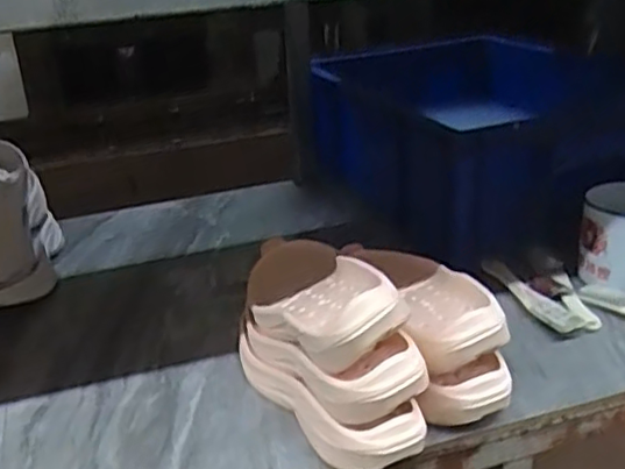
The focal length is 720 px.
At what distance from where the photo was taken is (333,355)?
1.688 ft

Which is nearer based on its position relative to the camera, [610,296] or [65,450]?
[65,450]

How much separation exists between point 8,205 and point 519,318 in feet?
2.005

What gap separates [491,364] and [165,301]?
16.13 inches

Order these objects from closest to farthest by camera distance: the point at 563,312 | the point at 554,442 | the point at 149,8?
1. the point at 149,8
2. the point at 554,442
3. the point at 563,312

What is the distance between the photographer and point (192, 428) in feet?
1.996

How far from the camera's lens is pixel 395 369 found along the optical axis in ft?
1.670

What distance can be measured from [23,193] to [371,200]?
1.505 ft

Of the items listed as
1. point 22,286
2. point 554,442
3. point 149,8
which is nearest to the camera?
point 149,8

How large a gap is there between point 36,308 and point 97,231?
21.5 centimetres

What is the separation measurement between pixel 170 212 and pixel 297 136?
0.230m

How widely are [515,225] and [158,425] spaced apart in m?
0.463

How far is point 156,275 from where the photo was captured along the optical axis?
0.903 m

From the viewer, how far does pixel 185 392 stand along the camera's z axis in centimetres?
65.1

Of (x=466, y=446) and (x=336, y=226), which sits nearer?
(x=466, y=446)

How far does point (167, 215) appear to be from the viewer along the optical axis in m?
1.056

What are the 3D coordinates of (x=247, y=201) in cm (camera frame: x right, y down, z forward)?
(-9.6, -4.8, 105.8)

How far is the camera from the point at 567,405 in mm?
614

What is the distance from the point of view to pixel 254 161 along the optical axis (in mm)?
1800

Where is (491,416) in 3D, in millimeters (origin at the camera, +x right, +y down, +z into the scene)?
(145, 148, 592)

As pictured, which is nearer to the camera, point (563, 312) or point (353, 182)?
point (563, 312)

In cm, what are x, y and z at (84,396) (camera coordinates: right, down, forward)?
(-21.2, 15.0, 65.8)

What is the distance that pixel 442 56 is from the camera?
4.171 feet
